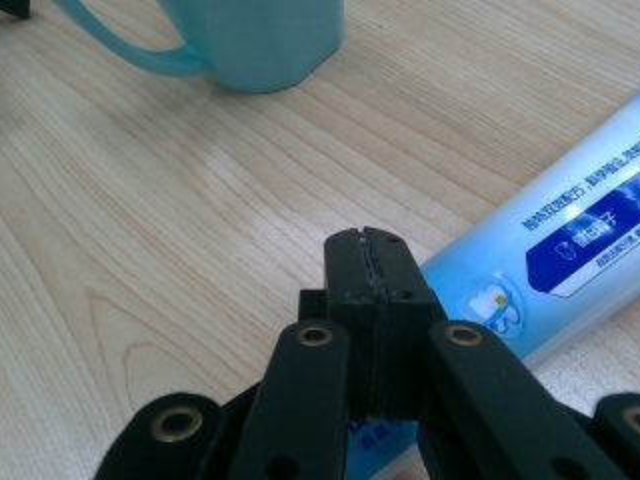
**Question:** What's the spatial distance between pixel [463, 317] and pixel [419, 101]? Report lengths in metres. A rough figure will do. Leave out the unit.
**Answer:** 0.11

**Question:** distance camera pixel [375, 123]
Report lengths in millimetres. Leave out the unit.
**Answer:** 179

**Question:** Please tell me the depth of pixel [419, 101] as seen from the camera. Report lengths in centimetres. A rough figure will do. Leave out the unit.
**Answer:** 18

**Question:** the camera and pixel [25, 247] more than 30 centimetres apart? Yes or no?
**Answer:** no

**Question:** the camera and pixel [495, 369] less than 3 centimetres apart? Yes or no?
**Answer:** no

